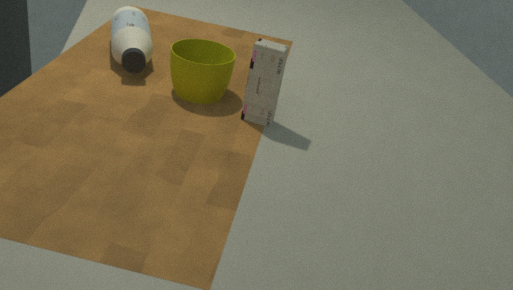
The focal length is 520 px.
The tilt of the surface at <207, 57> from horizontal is 84°.
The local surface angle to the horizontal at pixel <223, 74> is 87°.
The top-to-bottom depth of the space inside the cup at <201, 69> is 5.3 cm.
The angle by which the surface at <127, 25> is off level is 14°.
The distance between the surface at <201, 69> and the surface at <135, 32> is 12.4 cm.
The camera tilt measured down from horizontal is 31°.
